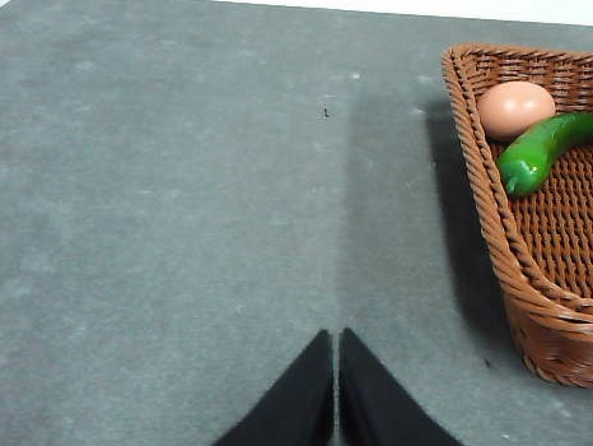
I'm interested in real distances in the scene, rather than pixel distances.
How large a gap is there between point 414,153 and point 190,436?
0.26 metres

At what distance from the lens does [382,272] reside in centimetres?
31.3

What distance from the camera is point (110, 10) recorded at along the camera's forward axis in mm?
635

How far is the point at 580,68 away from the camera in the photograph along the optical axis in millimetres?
420

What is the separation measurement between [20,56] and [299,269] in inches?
14.39

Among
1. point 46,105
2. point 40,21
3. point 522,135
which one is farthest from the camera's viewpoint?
point 40,21

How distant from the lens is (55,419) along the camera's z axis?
239 mm

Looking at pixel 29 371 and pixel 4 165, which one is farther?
pixel 4 165

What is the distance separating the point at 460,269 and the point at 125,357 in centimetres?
17.7

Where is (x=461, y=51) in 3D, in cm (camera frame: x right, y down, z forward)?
(12.1, -12.6, 41.4)

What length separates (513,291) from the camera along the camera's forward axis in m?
0.22

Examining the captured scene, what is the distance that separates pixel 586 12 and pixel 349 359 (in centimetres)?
72.4

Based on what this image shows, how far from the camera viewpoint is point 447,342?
0.28 meters

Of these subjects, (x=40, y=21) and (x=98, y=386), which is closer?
(x=98, y=386)

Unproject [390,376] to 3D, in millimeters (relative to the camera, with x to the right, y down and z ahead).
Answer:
(16, 26, 97)

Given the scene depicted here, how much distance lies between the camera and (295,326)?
0.920 ft

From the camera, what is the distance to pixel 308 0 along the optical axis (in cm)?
68.0

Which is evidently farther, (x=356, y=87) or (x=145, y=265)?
(x=356, y=87)

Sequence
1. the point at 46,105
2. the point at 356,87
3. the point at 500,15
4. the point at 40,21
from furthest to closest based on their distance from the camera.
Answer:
1. the point at 500,15
2. the point at 40,21
3. the point at 356,87
4. the point at 46,105

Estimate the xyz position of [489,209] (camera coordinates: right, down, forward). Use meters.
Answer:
(0.086, -0.006, 0.254)

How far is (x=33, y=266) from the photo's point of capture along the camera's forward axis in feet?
1.01

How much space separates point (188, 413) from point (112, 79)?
33.8 centimetres

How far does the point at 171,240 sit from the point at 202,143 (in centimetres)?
11.0
